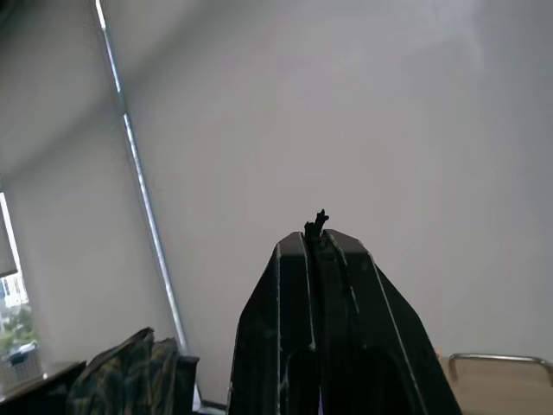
**Question:** Find which of the spot at column 246, row 332 and the spot at column 136, row 379 lies farther from the camera.
**Answer:** the spot at column 136, row 379

**Question:** Measure the spot at column 246, row 332 to the spot at column 108, row 353, straight line. A rough figure will do.
**Answer:** about 1028 mm

**Question:** What's the camera depth reading for the spot at column 104, row 49? A rough figure will do.
**Answer:** about 1052 mm

**Question:** What depth does the camera see the spot at column 215, row 49 at? A rough figure will do.
**Answer:** about 836 mm

**Question:** Please verify whether the lens is less than 480 mm from the spot at column 108, row 353. Return a boolean.
**Answer:** false

**Question:** Find the distance between the spot at column 107, row 368 and the camera. A rough figure will do.
**Answer:** about 875 mm

**Question:** How far back from the lens is the spot at column 171, row 384? A rough figure will do.
**Answer:** about 908 mm

